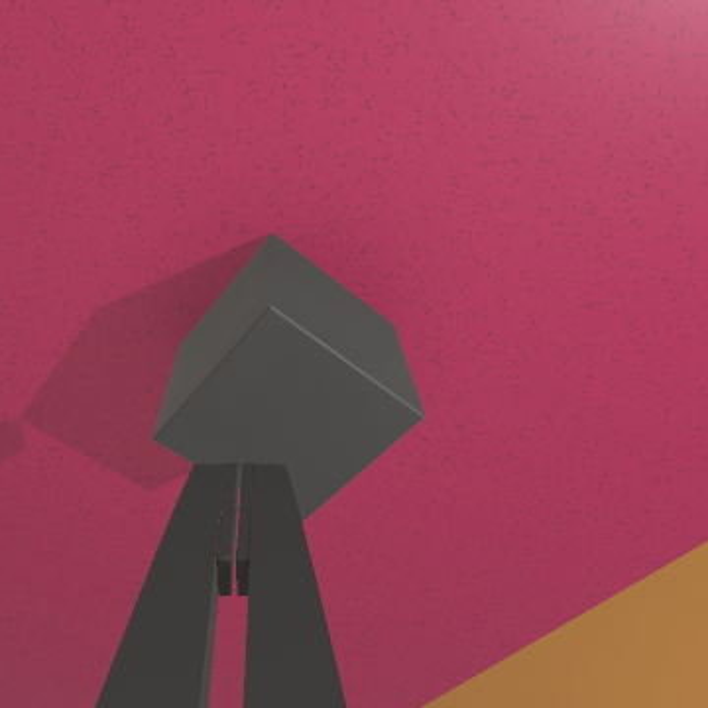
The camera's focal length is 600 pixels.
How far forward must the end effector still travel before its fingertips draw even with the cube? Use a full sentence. Along where the gripper points, the separation between its tips and the cube is 1in.
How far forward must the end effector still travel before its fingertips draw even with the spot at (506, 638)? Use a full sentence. Along where the gripper points, the separation between its tips and the spot at (506, 638) is 3in.
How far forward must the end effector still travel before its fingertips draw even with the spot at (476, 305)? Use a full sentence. Along where the gripper points, the separation between its tips and the spot at (476, 305) is 3in.
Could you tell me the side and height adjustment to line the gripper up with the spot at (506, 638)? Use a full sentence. Relative to where the gripper currently aims, the spot at (506, 638) lies 5in to the right and 7in down.
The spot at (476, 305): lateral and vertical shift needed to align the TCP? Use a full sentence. You point straight at the spot at (476, 305) after moving 3in to the right and 0in up.
